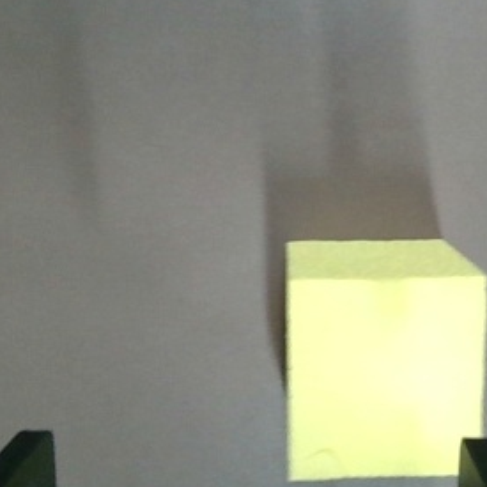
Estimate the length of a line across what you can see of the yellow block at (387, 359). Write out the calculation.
Real size ≈ 6.0 cm
Edges: (287, 359), (484, 359)
Size in pixels = 484 - 287 = 197 px
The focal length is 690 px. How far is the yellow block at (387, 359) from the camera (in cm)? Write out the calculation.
Distance = focal length × real size / size in pixels = 690 × 6.0 / 197 = 21.0 cm
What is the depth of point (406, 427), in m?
0.211
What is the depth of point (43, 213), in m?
0.256
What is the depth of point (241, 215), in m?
0.259
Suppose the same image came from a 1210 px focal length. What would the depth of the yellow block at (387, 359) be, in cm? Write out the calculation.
Distance = focal length × real size / size in pixels = 1210 × 6.0 / 197 = 36.9 cm
